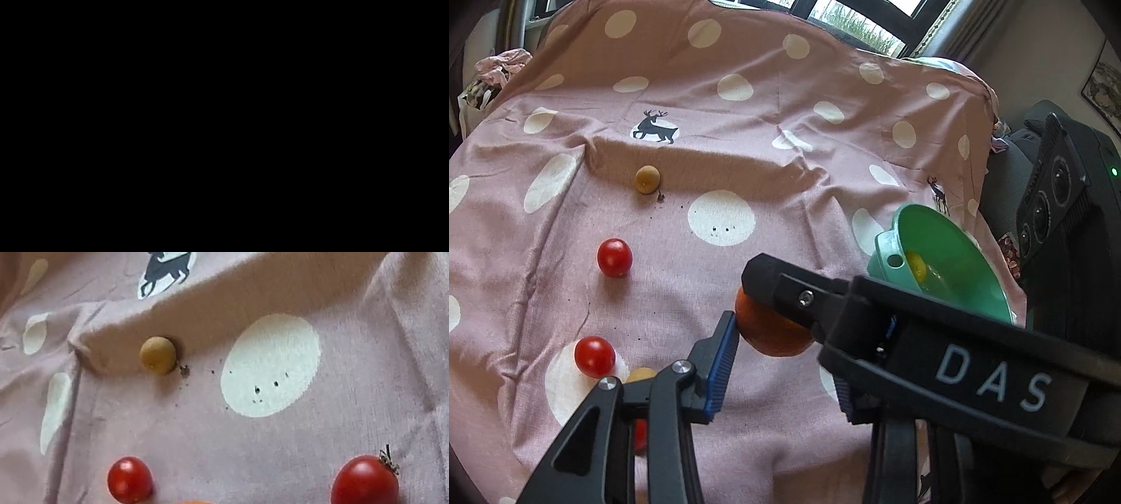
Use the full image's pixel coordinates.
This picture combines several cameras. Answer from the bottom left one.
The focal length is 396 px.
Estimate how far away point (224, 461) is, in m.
0.22
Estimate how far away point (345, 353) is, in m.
0.20
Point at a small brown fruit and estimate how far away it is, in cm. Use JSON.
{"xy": [157, 355], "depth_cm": 26.8}
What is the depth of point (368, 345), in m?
0.20
